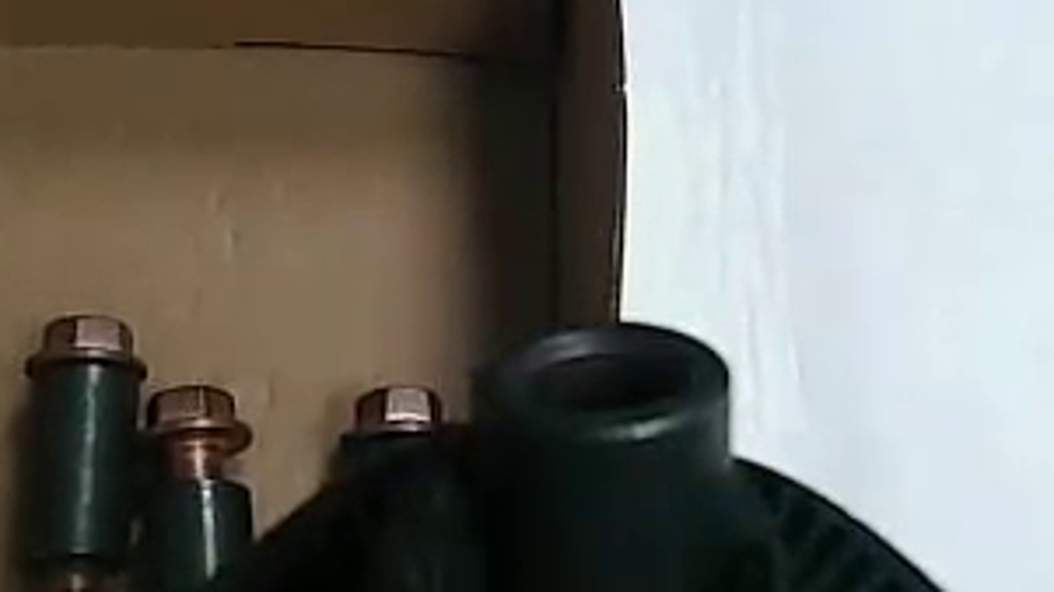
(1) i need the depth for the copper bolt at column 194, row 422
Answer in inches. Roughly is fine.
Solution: It's about 10 inches away.
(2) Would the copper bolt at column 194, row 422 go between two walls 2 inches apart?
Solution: yes
